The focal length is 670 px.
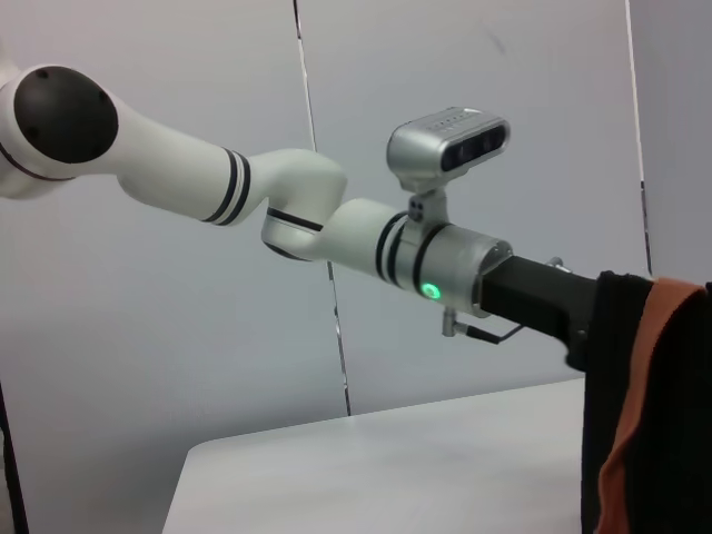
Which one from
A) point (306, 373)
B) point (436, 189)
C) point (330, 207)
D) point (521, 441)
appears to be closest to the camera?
point (436, 189)

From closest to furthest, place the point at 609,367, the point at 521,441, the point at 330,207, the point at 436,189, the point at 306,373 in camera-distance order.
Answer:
the point at 609,367 → the point at 436,189 → the point at 330,207 → the point at 521,441 → the point at 306,373

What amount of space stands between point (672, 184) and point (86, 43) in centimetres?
70.0

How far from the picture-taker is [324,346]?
0.834 meters

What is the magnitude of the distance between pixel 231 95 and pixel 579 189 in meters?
0.447

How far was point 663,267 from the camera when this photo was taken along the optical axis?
0.862 metres

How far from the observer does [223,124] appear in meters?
0.785

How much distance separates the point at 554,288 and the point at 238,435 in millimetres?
507

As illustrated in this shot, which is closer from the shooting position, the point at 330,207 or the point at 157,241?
the point at 330,207

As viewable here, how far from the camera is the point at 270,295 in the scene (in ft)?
2.683

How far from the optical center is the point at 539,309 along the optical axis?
0.454m

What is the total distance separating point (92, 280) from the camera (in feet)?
2.572

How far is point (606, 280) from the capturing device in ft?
1.326

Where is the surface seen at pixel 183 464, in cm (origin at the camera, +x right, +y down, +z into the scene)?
(-21.9, 23.8, 82.4)

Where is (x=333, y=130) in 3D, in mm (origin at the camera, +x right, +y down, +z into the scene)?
(-36, -165, 807)

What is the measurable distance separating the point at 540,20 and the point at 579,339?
0.537 m

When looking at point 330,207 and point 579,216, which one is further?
point 579,216

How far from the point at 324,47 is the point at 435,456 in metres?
0.479

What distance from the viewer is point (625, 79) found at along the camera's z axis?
0.858 meters

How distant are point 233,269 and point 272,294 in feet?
0.181

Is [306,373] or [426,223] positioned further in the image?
[306,373]

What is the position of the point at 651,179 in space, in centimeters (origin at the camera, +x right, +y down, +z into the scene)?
(36.5, -11.3, 86.1)

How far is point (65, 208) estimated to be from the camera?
77.1 cm
